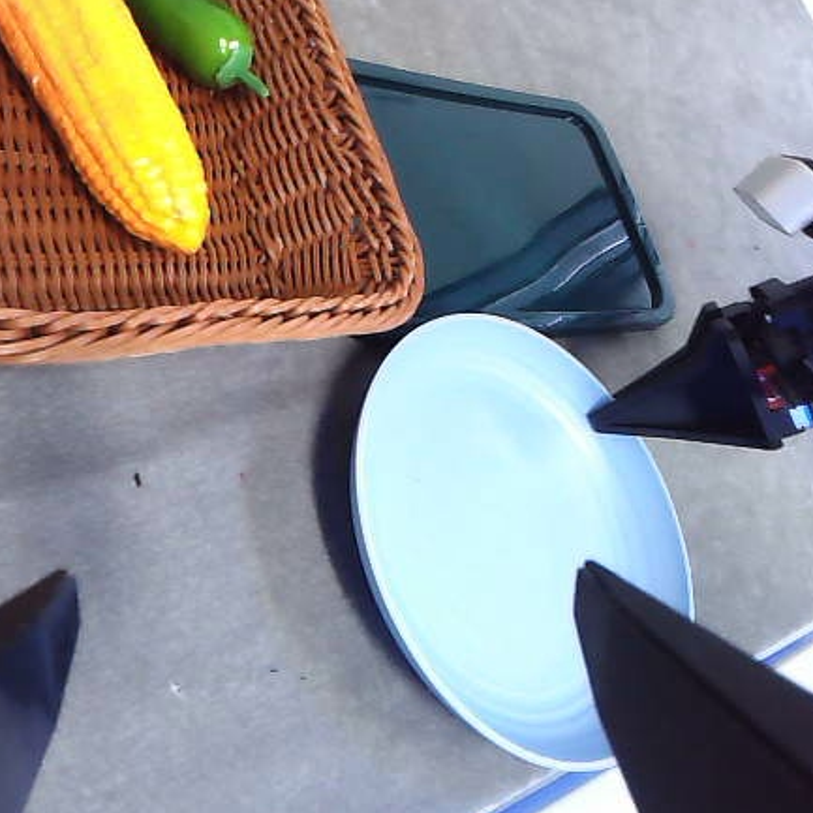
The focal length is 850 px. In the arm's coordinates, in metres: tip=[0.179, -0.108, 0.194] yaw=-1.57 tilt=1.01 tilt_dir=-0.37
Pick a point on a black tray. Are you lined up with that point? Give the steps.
Black tray: pixel (504, 196)
Where the gripper would land if lowered straight down: (33, 758)
Offset right in the picture: about 0.208 m
Offset up in the picture: about 0.314 m
Picture right, in the arm's axes = (cos(yaw), sin(yaw)) = (cos(-1.57), sin(-1.57)) = (0.001, -1.000)
Picture up, in the arm's axes = (-sin(yaw), cos(yaw)) = (1.000, 0.001)
Move = offset right * picture right + offset up * picture up = 0.208 * (0.001, -1.000) + 0.314 * (1.000, 0.001) = (0.314, -0.208) m
New position = tip + move = (0.179, -0.108) + (0.314, -0.208) = (0.493, -0.316) m
Length of the move = sqrt(0.314^2 + (-0.208)^2) = 0.377 m
Lined up (within 0.02 m)? 0.377 >= 0.02, so no
